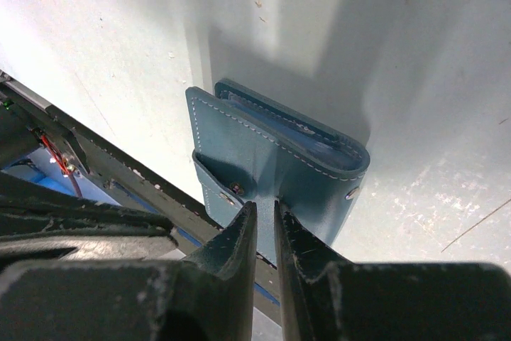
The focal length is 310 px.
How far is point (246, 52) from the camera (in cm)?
11.5
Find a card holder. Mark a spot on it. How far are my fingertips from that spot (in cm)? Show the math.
Where the fingertips would meet: at (265, 207), depth: about 14.9 cm
Card holder: at (271, 156), depth: about 12.2 cm
Forward = object depth - fingertip depth = 12.2 - 14.9 = -2.7 cm
Right of the fingertips: about 0.3 cm
Down from the fingertips: about -2.3 cm
Straight-line distance = sqrt(forward^2 + right^2 + down^2) = sqrt((-2.7)^2 + 0.3^2 + (-2.3)^2) = 3.6 cm
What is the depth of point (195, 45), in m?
0.13
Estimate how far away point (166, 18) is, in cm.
12.9
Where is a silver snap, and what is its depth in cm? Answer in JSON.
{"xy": [350, 195], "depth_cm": 11.4}
